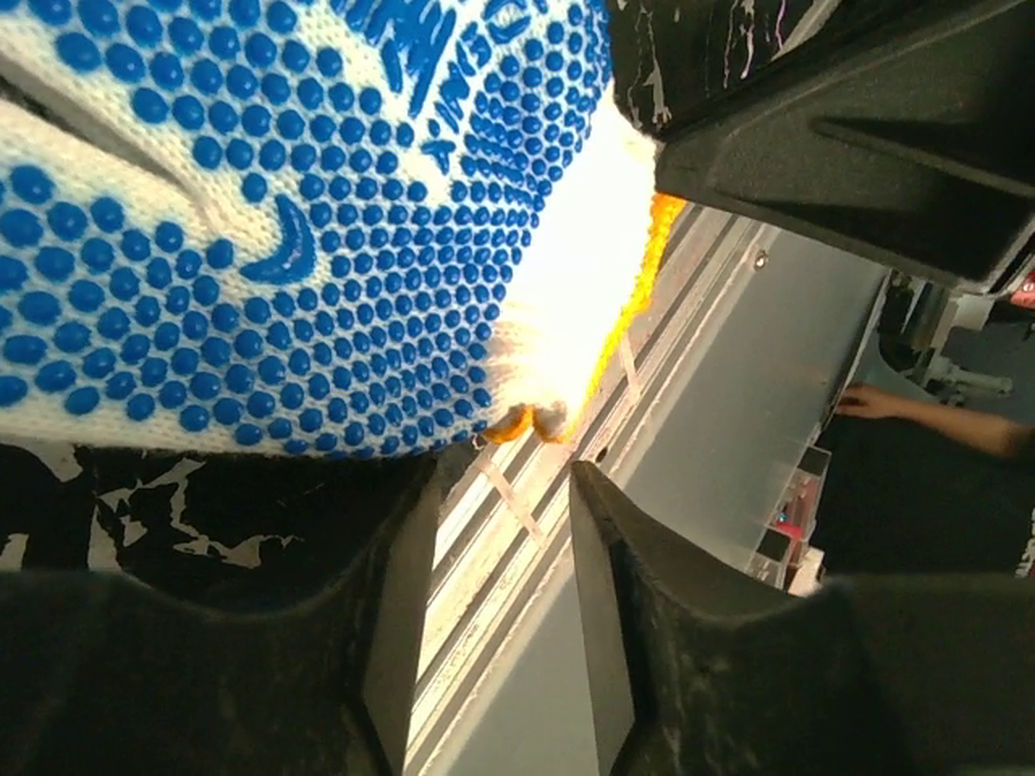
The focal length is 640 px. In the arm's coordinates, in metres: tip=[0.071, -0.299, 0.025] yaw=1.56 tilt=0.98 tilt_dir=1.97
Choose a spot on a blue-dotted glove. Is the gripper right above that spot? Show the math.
Blue-dotted glove: pixel (270, 246)
Where the gripper would land: (447, 448)
Error right in the picture ~ -0.049 m
Error up in the picture ~ 0.066 m
Picture right, in the arm's axes = (cos(yaw), sin(yaw)) = (cos(1.56), sin(1.56)) = (0.011, 1.000)
Picture up, in the arm's axes = (-sin(yaw), cos(yaw)) = (-1.000, 0.011)
Move = error right * picture right + error up * picture up = -0.049 * (0.011, 1.000) + 0.066 * (-1.000, 0.011) = (-0.067, -0.048) m
Goal = tip + move = (0.071, -0.299) + (-0.067, -0.048) = (0.004, -0.347) m
Length of the move = sqrt((-0.067)**2 + (-0.048)**2) = 0.082 m
Lined up (within 0.02 m)? 0.082 >= 0.02, so no
